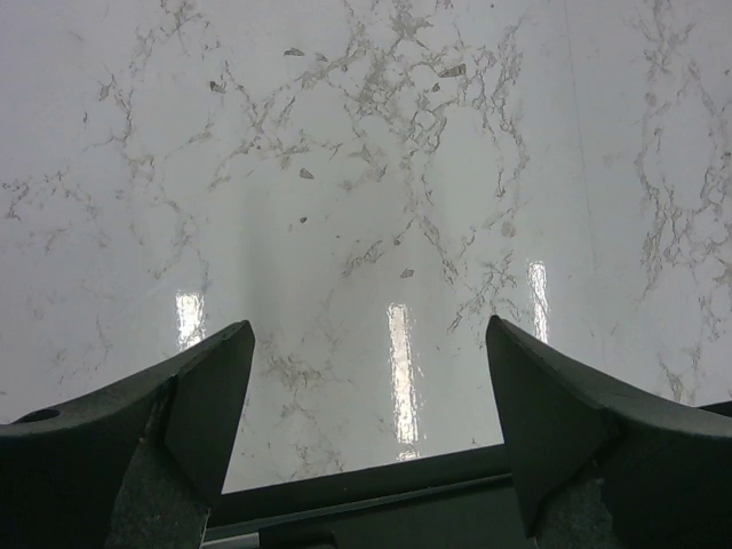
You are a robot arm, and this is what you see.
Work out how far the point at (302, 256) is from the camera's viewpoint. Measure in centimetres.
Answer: About 32.1 centimetres.
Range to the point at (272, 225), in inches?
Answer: About 12.5 inches.
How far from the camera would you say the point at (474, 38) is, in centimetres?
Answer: About 36.3 centimetres.
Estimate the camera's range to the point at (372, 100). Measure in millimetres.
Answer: About 340 millimetres.
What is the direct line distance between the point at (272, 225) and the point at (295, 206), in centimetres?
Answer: About 2.2 centimetres.
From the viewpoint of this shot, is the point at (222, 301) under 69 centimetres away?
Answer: Yes.
